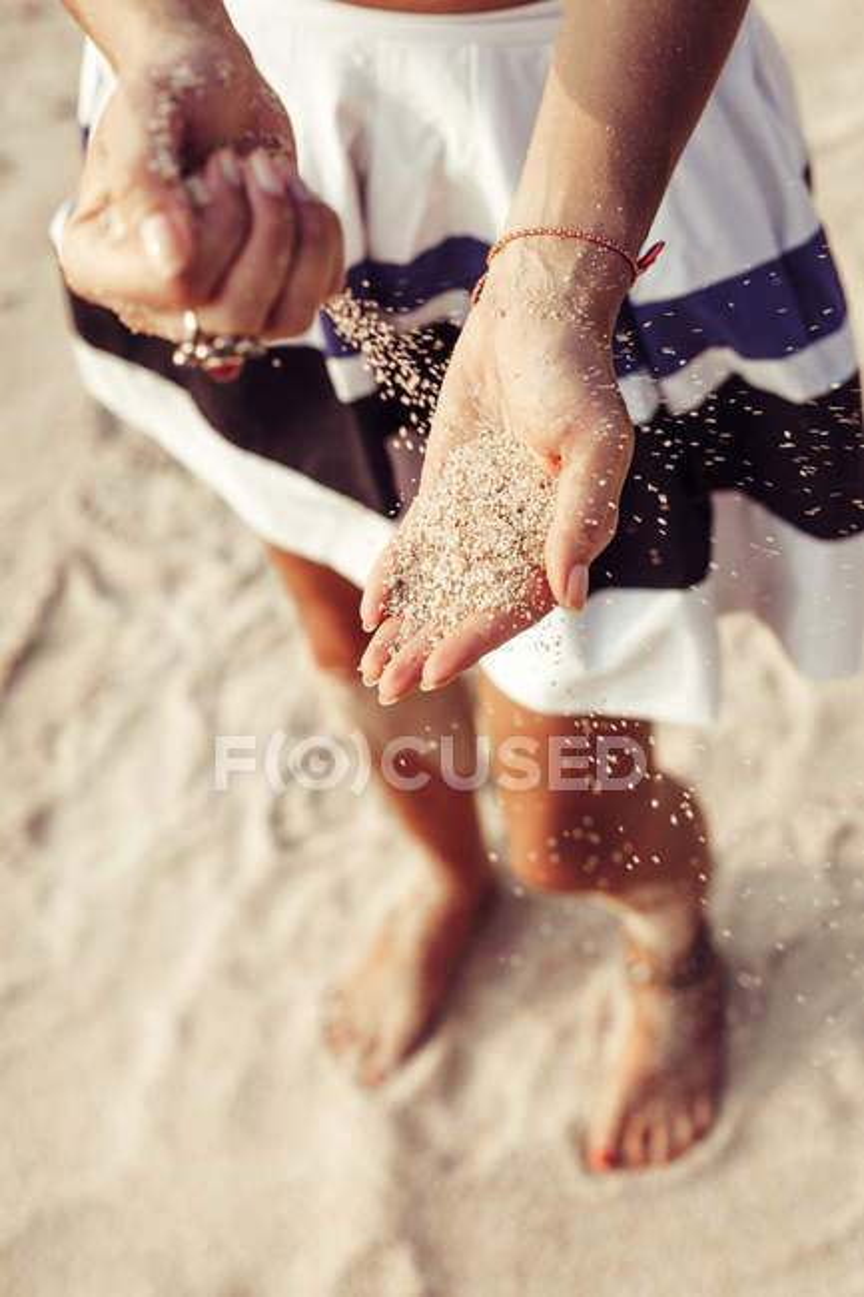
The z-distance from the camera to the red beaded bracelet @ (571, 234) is 63.5 centimetres.
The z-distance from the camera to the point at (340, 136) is 67.8 centimetres.
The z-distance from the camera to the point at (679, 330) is 68.1 centimetres.
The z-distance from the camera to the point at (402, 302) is 70.8 centimetres.
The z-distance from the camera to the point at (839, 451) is 70.4 centimetres.
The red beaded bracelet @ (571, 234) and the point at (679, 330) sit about 7.3 centimetres from each other.
